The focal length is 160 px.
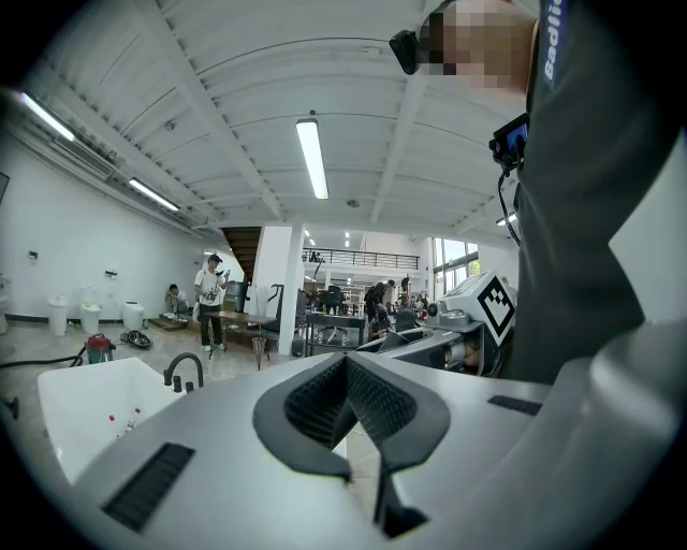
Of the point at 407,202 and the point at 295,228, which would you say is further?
the point at 295,228

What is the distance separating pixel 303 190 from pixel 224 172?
4.494 ft

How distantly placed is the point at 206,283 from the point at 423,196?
13.225 feet

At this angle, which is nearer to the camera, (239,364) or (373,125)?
(373,125)

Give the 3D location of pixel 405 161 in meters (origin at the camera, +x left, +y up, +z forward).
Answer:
(-0.797, 1.474, 1.807)

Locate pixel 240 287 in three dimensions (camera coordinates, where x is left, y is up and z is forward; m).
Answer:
(2.922, -0.388, 4.106)

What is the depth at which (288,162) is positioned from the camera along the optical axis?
195.5 centimetres

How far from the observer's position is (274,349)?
123.28 inches

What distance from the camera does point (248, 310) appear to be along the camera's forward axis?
12.610 feet

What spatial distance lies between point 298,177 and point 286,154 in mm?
499

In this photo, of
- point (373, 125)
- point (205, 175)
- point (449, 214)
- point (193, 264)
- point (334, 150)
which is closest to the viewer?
point (373, 125)

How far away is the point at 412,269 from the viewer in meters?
5.912

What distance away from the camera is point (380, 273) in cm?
583.7

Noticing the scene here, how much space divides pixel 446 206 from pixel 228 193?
13.818ft

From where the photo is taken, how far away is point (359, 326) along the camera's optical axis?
2.710 metres

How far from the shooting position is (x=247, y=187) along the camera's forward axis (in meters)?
2.468

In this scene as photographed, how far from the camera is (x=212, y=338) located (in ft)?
7.815

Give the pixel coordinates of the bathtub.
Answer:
(87, 409)
